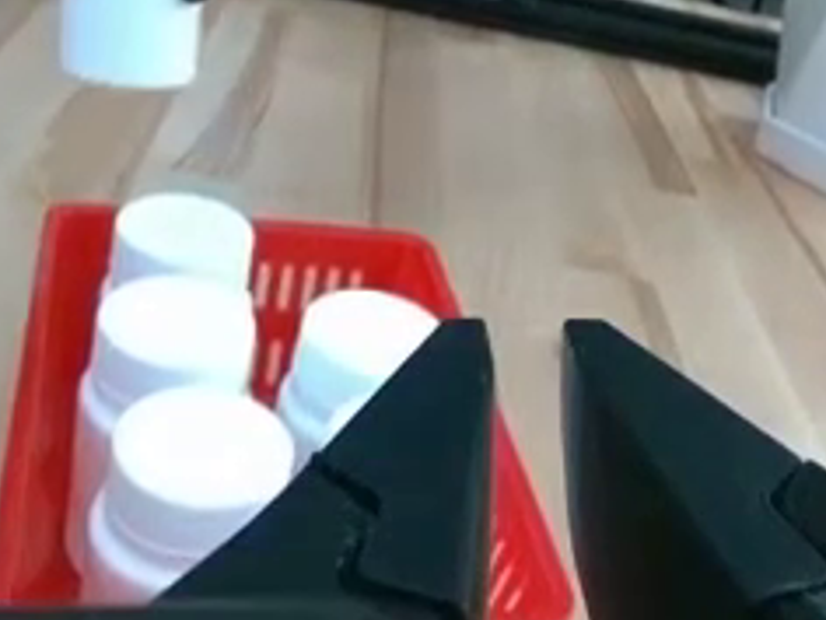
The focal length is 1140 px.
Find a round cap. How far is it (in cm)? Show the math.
Position in the image: (173, 345)
Edge pixels: (96, 341), (253, 341)
Span in the image = 253 − 96 = 157 px
True span ≈ 3.5 cm
Distance from the camera = focal length × true span ÷ span in the image = 1140 × 3.5 ÷ 157 = 25.4 cm
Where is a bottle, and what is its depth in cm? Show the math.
Position in the image: (204, 443)
Edge pixels: (84, 553), (261, 405)
Span in the image = √((261 − 84)² + (553 − 405)²) = 231 px
True span ≈ 4.6 cm
Distance from the camera = focal length × true span ÷ span in the image = 1140 × 4.6 ÷ 231 = 22.7 cm
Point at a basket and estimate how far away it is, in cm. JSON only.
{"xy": [313, 257], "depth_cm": 35.0}
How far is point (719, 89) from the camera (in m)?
0.753
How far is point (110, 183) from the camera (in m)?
0.464
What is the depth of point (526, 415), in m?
0.387
